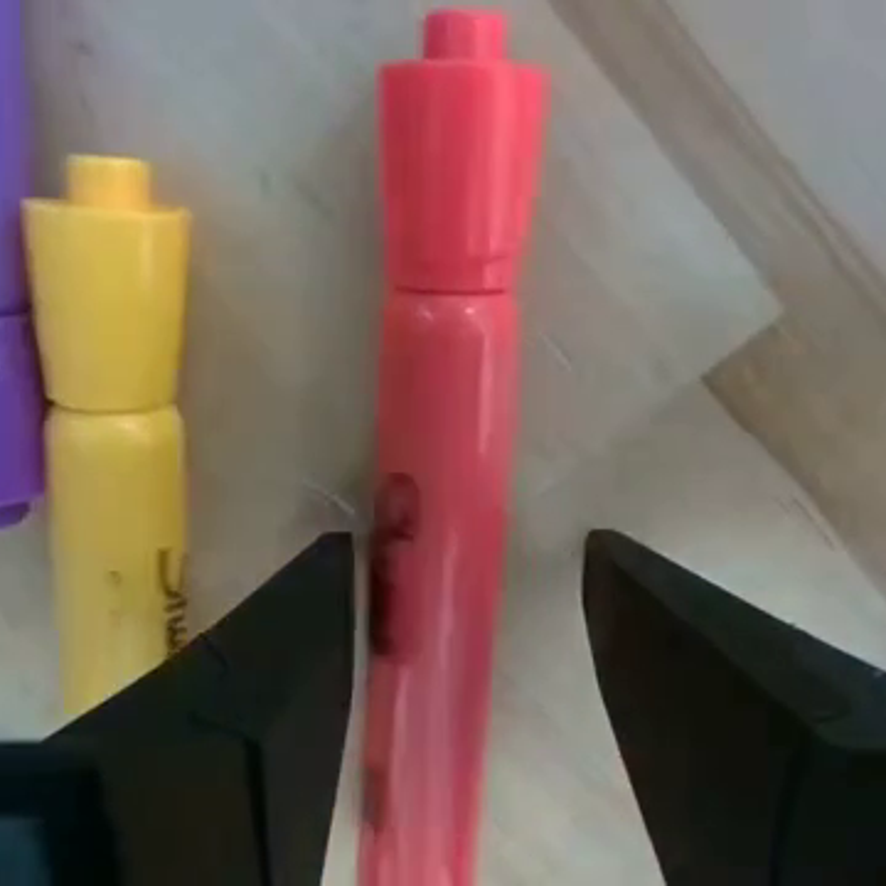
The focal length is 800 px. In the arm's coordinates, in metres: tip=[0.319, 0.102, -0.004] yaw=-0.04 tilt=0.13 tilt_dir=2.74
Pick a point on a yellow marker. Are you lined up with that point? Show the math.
Yellow marker: pixel (114, 444)
Where the gripper would land: (487, 580)
Offset right in the image ~ -0.046 m
Offset up in the image ~ 0.021 m
Image right, in the arm's axes = (cos(yaw), sin(yaw)) = (cos(-0.04), sin(-0.04)) = (0.999, -0.040)
Image up, in the arm's axes = (-sin(yaw), cos(yaw)) = (0.040, 0.999)
Move = offset right * image right + offset up * image up = -0.046 * (0.999, -0.040) + 0.021 * (0.040, 0.999) = (-0.045, 0.023) m
Target = tip + move = (0.319, 0.102) + (-0.045, 0.023) = (0.274, 0.125) m
Length of the move = sqrt((-0.045)**2 + 0.023**2) = 0.051 m
Lined up (within 0.02 m)? 0.051 >= 0.02, so no
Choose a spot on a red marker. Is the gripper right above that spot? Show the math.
Red marker: pixel (451, 370)
Where the gripper would land: (487, 580)
Offset right in the image ~ -0.004 m
Offset up in the image ~ 0.032 m
Image right, in the arm's axes = (cos(yaw), sin(yaw)) = (cos(-0.04), sin(-0.04)) = (0.999, -0.040)
Image up, in the arm's axes = (-sin(yaw), cos(yaw)) = (0.040, 0.999)
Move = offset right * image right + offset up * image up = -0.004 * (0.999, -0.040) + 0.032 * (0.040, 0.999) = (-0.003, 0.032) m
Target = tip + move = (0.319, 0.102) + (-0.003, 0.032) = (0.316, 0.134) m
Length of the move = sqrt((-0.003)**2 + 0.032**2) = 0.032 m
Lined up (within 0.02 m)? 0.032 >= 0.02, so no
